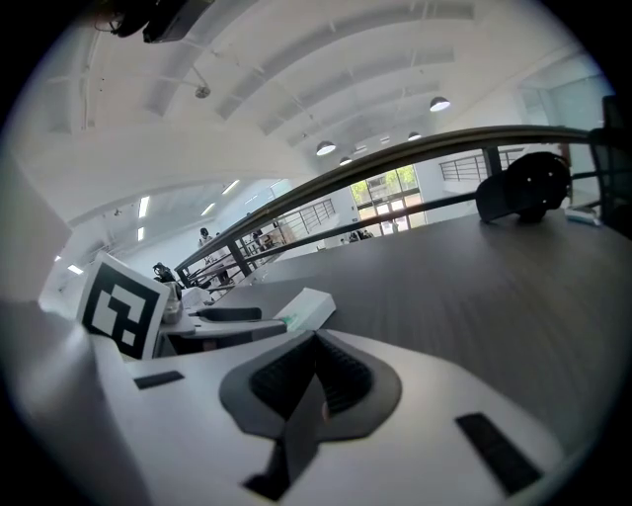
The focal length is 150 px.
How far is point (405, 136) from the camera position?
13.941ft

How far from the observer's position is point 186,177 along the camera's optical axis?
5.893 feet

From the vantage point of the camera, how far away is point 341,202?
6.854 meters

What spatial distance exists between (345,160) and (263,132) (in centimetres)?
335.2

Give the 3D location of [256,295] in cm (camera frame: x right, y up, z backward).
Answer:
(-18.9, -11.9, -43.6)

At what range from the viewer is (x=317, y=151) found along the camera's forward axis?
130.49 inches

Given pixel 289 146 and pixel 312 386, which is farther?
pixel 289 146

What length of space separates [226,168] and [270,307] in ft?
11.133

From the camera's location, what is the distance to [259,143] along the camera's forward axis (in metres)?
3.364

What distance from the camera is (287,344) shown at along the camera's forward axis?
0.267ft

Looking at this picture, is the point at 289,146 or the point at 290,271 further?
the point at 289,146

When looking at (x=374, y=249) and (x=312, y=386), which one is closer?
(x=312, y=386)

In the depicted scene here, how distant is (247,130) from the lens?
3.002 metres

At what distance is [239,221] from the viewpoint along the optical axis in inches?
31.97

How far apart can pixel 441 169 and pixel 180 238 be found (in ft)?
35.366

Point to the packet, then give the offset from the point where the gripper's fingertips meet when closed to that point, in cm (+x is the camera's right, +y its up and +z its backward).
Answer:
(307, 309), offset (-0.8, -2.9, -11.7)

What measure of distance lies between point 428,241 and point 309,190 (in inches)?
18.62

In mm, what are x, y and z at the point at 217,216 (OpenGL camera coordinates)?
(-4196, 1673, -5523)
